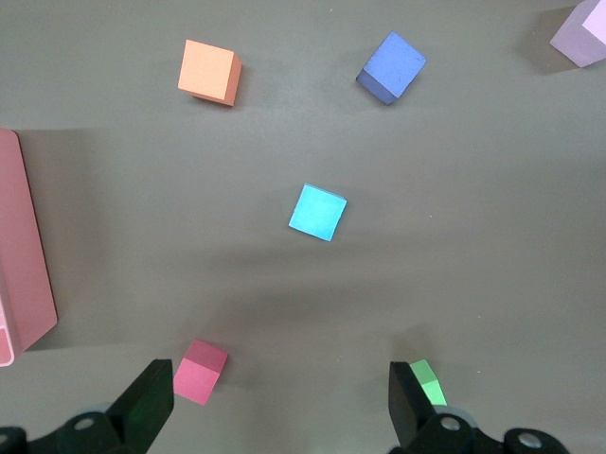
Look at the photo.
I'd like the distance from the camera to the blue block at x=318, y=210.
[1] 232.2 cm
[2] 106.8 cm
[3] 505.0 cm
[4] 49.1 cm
4
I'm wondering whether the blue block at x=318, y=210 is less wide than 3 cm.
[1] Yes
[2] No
2
